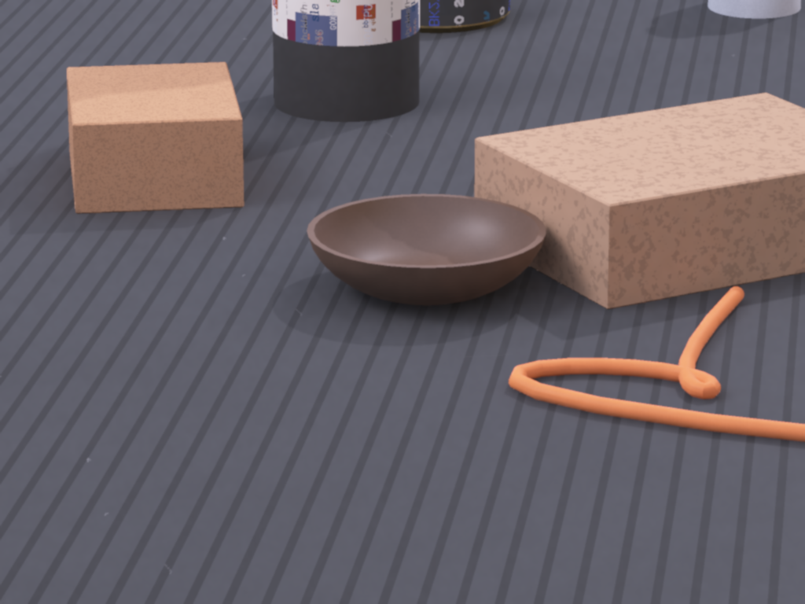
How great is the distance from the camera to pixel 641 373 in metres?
1.316

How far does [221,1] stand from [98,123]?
412mm

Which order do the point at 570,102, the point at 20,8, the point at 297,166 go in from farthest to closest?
the point at 20,8 > the point at 570,102 > the point at 297,166

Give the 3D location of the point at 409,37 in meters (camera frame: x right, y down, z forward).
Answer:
(0.003, -0.135, 1.675)

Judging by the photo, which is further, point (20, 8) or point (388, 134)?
point (20, 8)

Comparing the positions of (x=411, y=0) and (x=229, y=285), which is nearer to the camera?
(x=229, y=285)

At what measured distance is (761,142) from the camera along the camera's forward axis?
57.79 inches

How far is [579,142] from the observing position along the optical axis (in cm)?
146.8

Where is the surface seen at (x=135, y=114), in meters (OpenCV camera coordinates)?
(-0.124, -0.087, 1.526)

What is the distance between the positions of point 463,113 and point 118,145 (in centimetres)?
23.6

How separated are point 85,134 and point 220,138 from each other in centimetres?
6.3

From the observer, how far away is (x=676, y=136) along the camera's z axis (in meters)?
1.478

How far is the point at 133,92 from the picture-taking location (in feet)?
5.124

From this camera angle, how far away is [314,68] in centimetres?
166.5

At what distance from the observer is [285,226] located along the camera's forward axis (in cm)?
150.7

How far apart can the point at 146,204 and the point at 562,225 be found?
218 mm

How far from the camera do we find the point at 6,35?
183.8 cm
